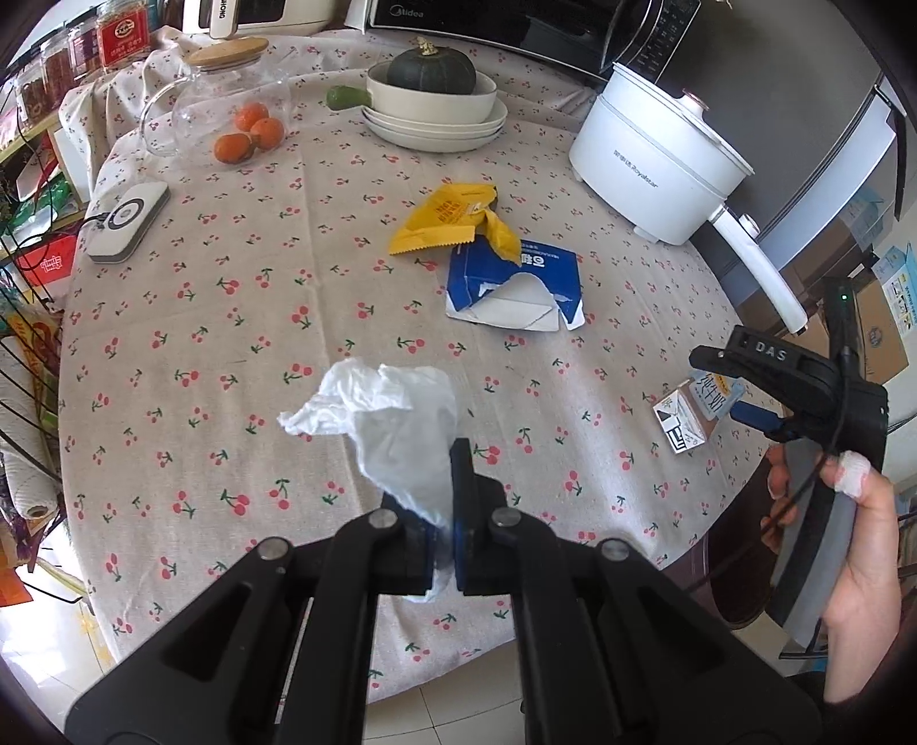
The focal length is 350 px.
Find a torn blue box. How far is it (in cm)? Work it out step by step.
Pixel: (516, 281)
Opposite edges: (448, 276), (581, 292)
Size in the image = √((581 - 448)² + (292 - 276)²) = 134 px
Physical size ≈ 10.1 cm
Distance = focal length · physical size / size in the image = 350 · 10.1 / 134 = 26.4 cm
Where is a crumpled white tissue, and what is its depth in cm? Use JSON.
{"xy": [396, 418], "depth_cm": 10.2}
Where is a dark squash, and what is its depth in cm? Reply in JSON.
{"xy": [431, 73], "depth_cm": 27.9}
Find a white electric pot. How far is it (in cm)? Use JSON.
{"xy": [654, 171], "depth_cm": 30.7}
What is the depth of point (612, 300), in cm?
29.8
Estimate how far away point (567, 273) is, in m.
0.255
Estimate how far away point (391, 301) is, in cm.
24.7
